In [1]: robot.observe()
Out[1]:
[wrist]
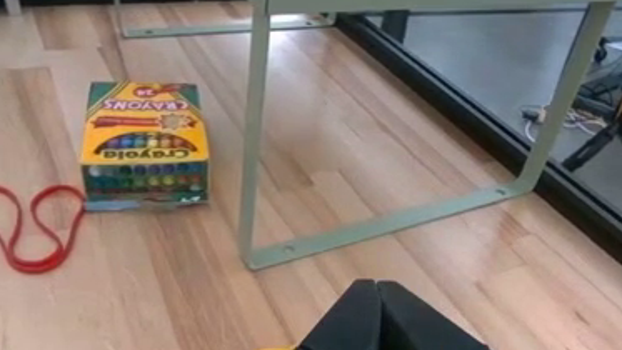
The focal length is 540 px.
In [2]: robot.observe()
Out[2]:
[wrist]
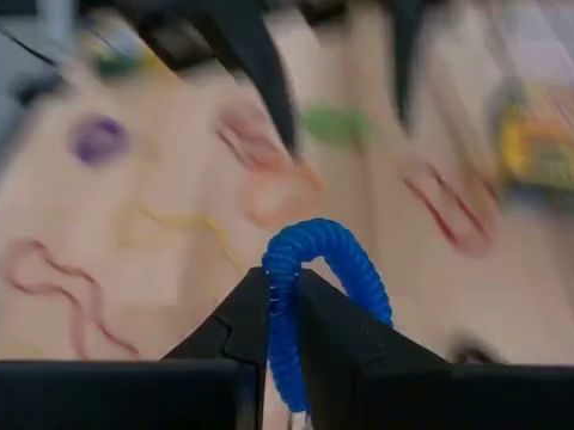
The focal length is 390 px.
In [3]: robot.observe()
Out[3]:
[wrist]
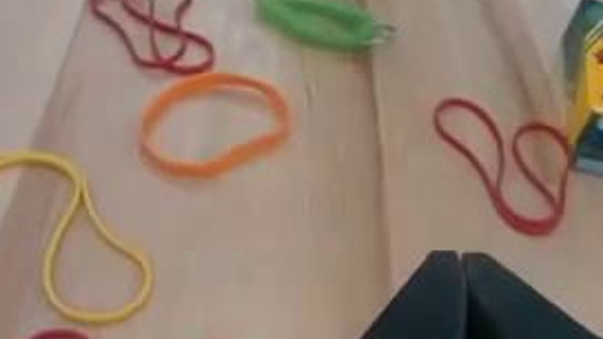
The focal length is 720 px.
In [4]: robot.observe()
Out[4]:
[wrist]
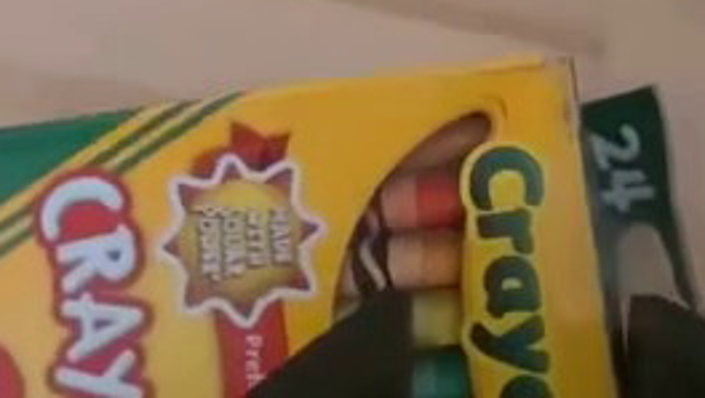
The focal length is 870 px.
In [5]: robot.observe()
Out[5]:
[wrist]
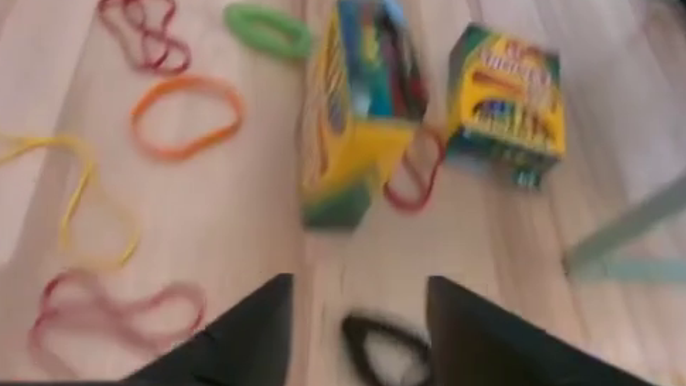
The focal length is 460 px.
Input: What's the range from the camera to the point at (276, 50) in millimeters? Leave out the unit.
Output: 308
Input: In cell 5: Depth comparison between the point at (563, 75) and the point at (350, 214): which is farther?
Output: point at (563, 75)
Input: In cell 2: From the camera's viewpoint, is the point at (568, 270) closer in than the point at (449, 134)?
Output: Yes.
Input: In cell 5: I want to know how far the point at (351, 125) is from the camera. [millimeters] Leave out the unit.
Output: 177
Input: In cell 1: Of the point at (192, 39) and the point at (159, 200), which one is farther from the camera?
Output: point at (192, 39)
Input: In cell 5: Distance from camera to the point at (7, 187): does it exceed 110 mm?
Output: Yes.
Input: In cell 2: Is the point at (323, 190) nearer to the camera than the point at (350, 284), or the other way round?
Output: point at (350, 284)
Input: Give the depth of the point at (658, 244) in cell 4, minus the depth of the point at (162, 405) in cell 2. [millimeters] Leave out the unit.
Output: 92
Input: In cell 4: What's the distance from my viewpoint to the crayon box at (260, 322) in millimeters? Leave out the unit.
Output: 109
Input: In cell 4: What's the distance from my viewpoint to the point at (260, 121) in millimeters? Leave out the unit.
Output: 113
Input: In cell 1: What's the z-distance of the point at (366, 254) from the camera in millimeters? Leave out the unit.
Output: 320
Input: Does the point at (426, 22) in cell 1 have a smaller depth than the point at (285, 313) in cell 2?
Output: No.
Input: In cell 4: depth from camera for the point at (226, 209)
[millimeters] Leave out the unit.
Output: 112
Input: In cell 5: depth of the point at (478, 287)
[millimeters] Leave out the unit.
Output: 261
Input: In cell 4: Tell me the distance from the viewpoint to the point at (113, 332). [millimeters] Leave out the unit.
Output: 111
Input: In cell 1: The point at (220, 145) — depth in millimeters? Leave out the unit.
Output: 393
